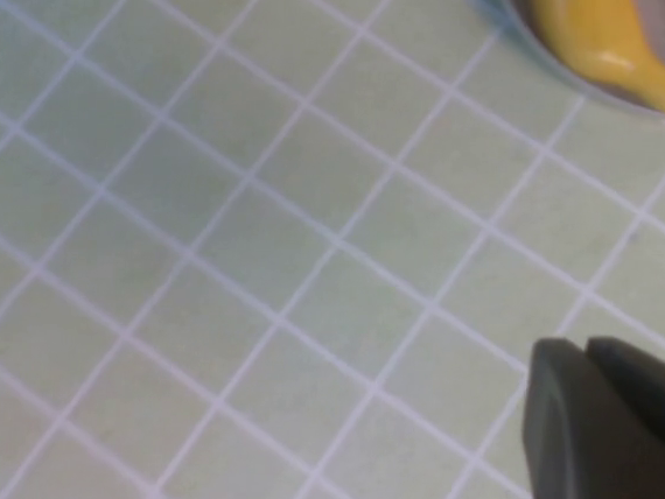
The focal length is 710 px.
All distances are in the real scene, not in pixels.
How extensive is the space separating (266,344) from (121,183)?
9.8 centimetres

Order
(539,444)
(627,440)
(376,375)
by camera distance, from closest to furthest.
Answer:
(627,440)
(539,444)
(376,375)

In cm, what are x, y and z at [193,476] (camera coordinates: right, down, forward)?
(-5.8, 9.4, 29.0)

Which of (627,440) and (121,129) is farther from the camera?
(121,129)

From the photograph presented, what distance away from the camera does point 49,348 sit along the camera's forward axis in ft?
0.989

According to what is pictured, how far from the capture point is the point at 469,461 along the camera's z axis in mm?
291

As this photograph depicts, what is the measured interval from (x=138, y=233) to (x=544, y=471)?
0.236 metres

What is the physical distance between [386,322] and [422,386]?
0.101 feet

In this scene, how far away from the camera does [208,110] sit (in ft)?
1.059

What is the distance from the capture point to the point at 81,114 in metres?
0.323

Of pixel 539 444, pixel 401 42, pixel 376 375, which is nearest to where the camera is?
pixel 539 444

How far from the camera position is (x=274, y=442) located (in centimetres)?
29.3

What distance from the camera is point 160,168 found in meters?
0.318

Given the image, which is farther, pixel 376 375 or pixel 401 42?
pixel 401 42

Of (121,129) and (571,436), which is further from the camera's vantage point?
(121,129)

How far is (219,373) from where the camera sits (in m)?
0.299

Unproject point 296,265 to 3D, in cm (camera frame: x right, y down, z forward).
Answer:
(-1.6, 0.7, 30.8)

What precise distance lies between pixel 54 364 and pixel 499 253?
0.646ft

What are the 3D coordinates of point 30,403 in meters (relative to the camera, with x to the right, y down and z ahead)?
(-0.127, 0.065, 0.296)

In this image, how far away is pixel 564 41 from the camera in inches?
11.91

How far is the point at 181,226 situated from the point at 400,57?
12.6 cm

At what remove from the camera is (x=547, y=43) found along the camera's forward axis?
311mm
